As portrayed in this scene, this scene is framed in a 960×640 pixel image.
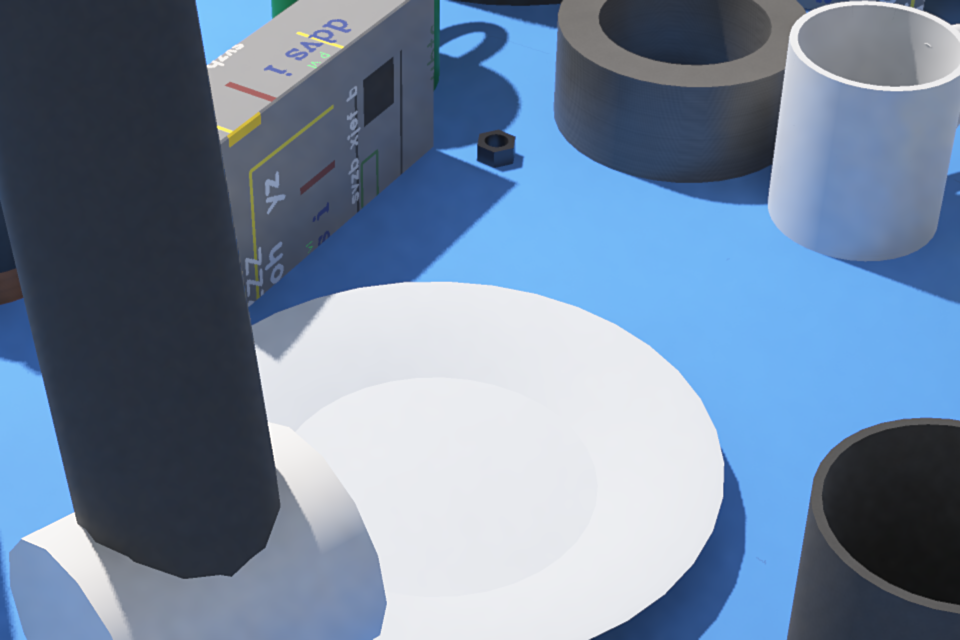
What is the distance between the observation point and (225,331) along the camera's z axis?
0.47m

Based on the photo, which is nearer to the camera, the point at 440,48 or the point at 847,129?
the point at 847,129

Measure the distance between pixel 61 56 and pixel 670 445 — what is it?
1.095 feet

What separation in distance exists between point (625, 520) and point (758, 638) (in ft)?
0.20

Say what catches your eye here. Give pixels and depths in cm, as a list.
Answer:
- box (319, 122): 77.6 cm

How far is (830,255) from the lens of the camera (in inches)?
31.94

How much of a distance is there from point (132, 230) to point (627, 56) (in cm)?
43.4

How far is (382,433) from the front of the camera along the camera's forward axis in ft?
2.34

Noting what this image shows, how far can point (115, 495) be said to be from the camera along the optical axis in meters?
0.48

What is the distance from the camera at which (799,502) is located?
69.4 centimetres

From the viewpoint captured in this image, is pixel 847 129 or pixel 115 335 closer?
pixel 115 335

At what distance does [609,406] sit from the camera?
0.72m

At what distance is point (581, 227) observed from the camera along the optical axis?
825 mm

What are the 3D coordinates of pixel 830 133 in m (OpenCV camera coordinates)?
(0.138, -0.074, 0.780)

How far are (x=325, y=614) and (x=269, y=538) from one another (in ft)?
0.09

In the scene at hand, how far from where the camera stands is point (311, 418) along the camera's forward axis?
0.72m

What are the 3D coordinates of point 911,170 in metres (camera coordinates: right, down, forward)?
(0.171, -0.059, 0.785)

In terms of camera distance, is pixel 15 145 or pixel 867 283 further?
pixel 867 283
